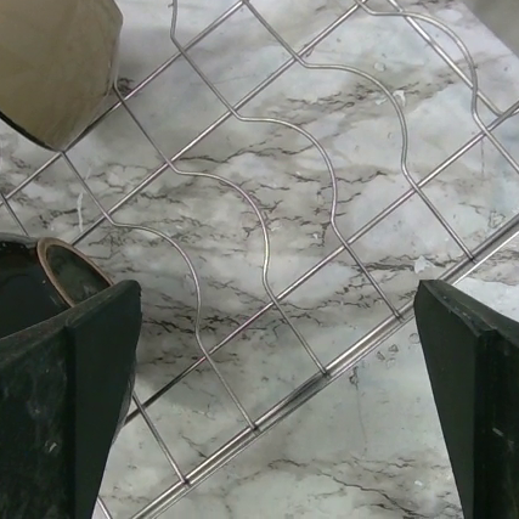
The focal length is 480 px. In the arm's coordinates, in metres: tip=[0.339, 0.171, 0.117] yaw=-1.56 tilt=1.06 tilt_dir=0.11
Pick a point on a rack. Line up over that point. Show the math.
Rack: at (180, 199)
Where the gripper would land: (317, 297)
Offset right in the picture ≈ -0.075 m
Offset up in the picture ≈ 0.055 m
Picture right, in the arm's axes = (cos(yaw), sin(yaw)) = (cos(-1.56), sin(-1.56)) = (0.011, -1.000)
Picture up, in the arm's axes = (-sin(yaw), cos(yaw)) = (1.000, 0.011)
Move = offset right × picture right + offset up × picture up = -0.075 × (0.011, -1.000) + 0.055 × (1.000, 0.011) = (0.054, 0.076) m
Goal = tip + move = (0.339, 0.171) + (0.054, 0.076) = (0.393, 0.247) m
Distance to move = √(0.054² + 0.076²) = 0.093 m
Already lined up (within 0.02 m)? 0.093 ≥ 0.02, so no
